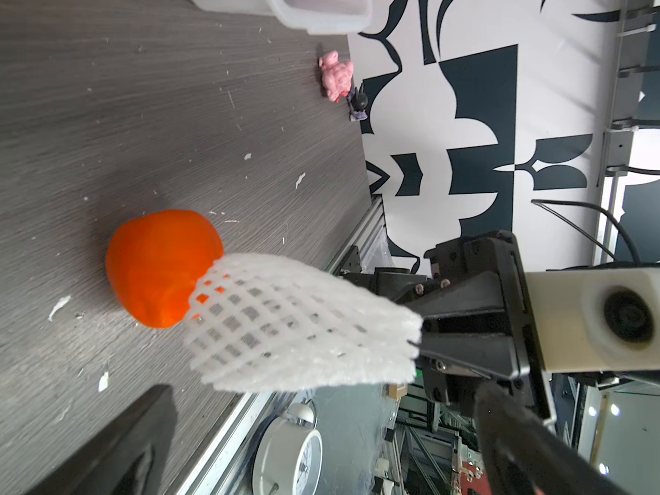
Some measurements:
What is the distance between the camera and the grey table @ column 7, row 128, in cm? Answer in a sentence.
The distance between the lens and the grey table @ column 7, row 128 is 16.0cm.
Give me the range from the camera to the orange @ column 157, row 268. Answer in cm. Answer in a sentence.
From the lens, the orange @ column 157, row 268 is about 18.8cm away.
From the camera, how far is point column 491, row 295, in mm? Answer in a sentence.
Seen from the camera, point column 491, row 295 lies at a depth of 170mm.
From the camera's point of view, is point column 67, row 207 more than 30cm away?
Nope
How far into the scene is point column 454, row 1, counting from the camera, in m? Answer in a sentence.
In camera coordinates, point column 454, row 1 has a depth of 0.554m.
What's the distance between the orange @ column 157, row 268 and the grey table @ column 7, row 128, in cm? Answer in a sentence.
The direct distance between the orange @ column 157, row 268 and the grey table @ column 7, row 128 works out to 10.6cm.
